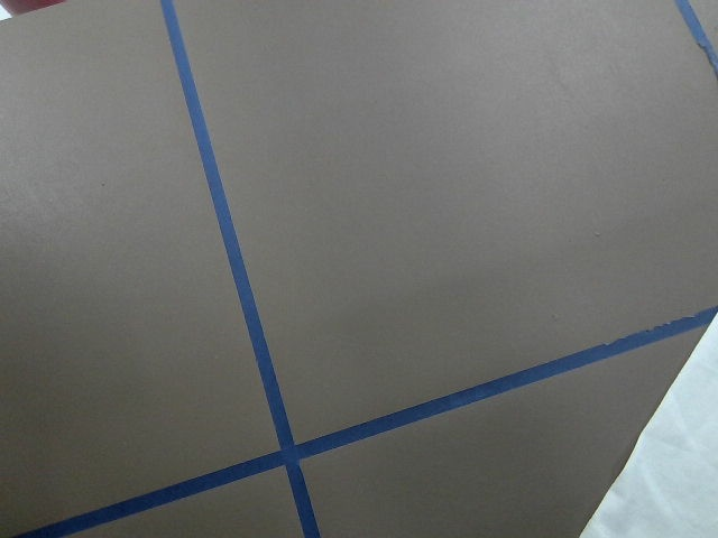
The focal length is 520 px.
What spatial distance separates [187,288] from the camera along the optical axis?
0.379 meters

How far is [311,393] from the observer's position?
1.188 ft

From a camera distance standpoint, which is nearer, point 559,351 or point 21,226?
point 559,351

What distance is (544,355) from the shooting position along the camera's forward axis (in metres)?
0.365

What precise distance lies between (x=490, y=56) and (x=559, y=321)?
0.214 metres

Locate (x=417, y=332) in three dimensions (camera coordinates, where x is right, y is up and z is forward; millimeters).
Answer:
(41, -43, 370)

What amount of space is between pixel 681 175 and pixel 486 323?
0.617ft

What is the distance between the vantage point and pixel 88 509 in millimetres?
349

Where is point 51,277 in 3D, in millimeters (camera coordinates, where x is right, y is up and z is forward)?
(-226, -4, 382)

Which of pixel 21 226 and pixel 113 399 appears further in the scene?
pixel 21 226

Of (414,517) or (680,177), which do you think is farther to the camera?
(680,177)

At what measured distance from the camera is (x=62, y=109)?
41.0 centimetres

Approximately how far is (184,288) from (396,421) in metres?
0.179

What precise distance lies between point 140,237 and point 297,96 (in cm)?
16.1

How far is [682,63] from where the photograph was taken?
1.346 ft

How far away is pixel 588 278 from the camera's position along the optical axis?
37.6cm

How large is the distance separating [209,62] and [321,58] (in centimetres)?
9.0

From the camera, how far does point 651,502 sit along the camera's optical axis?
343 mm

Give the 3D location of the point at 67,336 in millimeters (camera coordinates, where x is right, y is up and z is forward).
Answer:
(-208, -46, 372)

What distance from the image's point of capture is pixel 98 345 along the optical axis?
371 millimetres
